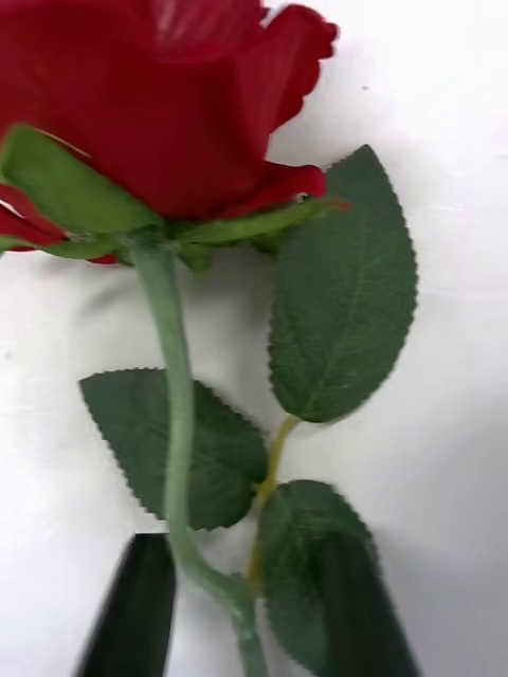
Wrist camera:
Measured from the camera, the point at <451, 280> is 0.111 metres away.
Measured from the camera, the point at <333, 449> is 0.111 metres away.
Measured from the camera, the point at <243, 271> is 0.116 metres away.
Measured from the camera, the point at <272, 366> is 0.105 metres away.
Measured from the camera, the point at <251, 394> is 0.114 metres away.
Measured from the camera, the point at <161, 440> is 0.101 metres away.
